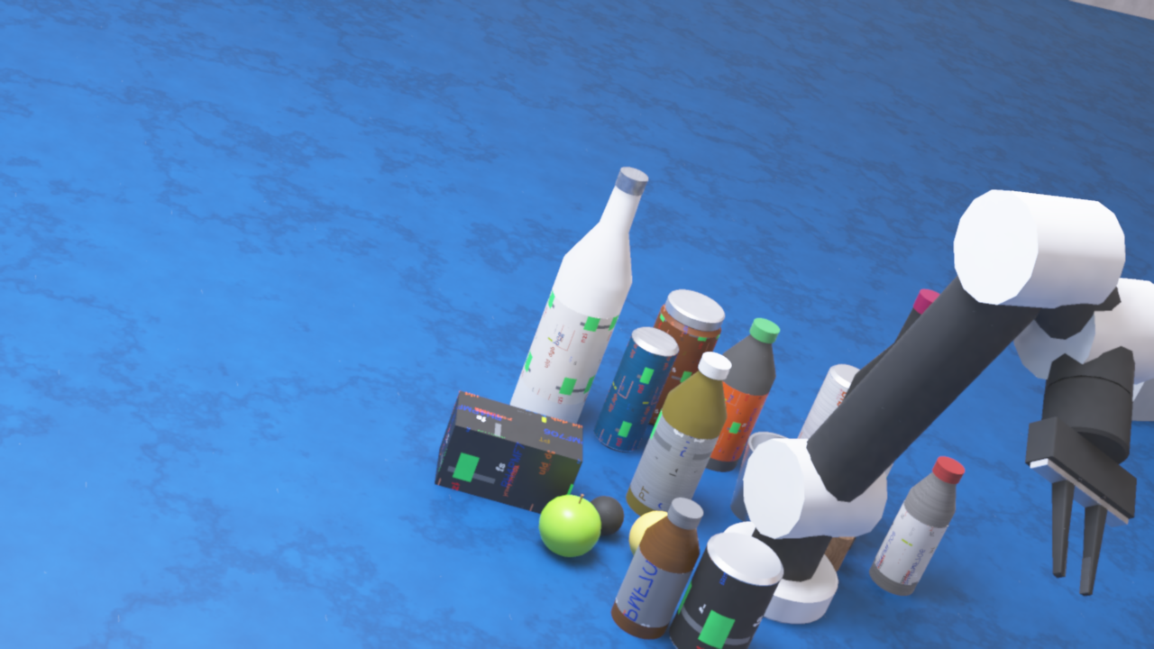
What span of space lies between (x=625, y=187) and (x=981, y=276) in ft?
1.425

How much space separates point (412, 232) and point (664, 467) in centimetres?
58.3

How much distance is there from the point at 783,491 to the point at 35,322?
759 millimetres

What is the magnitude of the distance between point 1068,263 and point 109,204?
43.37 inches

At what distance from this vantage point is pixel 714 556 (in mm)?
1537

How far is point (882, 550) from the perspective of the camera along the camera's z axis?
1793mm

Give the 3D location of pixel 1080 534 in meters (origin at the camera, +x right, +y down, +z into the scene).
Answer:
(0.604, 0.252, 2.046)

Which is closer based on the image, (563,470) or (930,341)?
(930,341)

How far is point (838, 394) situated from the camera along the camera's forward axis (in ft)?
6.179

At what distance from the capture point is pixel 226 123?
2257 millimetres

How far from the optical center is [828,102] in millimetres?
3224

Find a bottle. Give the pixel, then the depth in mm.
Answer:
[659, 572], 1545 mm

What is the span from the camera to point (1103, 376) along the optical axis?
144.8 centimetres

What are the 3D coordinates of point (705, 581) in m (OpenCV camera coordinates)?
(0.116, 0.233, 1.543)

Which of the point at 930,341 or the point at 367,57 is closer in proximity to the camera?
the point at 930,341

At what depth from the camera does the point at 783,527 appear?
1629mm

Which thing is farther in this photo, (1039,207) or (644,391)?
(644,391)

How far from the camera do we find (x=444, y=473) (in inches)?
66.11
